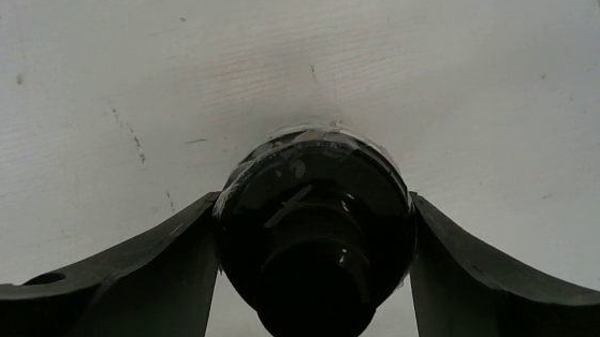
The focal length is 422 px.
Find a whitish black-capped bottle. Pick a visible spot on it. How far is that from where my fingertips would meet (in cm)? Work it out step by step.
Where the fingertips would meet: at (316, 202), depth ~ 14.9 cm
Whitish black-capped bottle: at (312, 235), depth ~ 10.0 cm
Forward = object depth - fingertip depth = 10.0 - 14.9 = -4.9 cm
Right of the fingertips ~ 0.1 cm
Down from the fingertips ~ 0.2 cm
Distance = sqrt(forward**2 + right**2 + down**2) = sqrt((-4.9)**2 + 0.1**2 + 0.2**2) = 4.9 cm
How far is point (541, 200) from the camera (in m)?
0.26
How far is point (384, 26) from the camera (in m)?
0.23
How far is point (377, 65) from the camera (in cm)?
23.8
